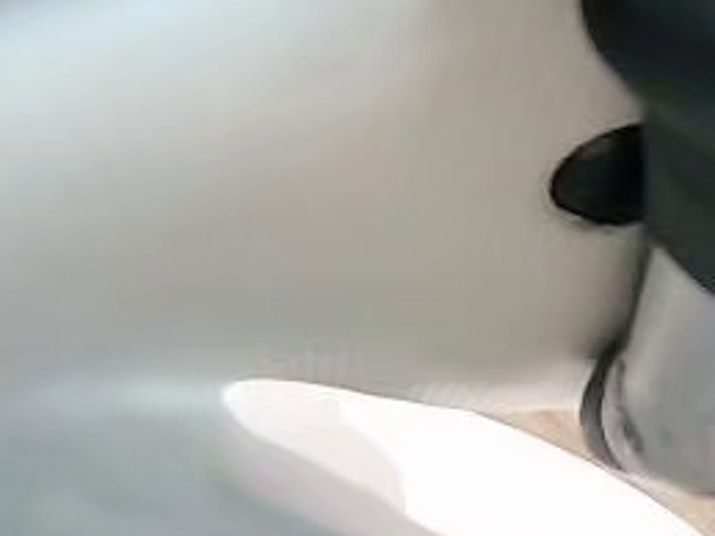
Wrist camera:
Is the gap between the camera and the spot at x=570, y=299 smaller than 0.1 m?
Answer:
yes
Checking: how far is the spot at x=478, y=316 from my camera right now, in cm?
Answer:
8.1 cm.
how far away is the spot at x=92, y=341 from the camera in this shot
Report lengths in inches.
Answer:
3.3 in from the camera.
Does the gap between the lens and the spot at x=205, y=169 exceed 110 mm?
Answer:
no
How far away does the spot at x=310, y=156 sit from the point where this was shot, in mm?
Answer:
Looks like 67 mm.
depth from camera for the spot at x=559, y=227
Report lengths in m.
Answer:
Estimated at 0.071 m.
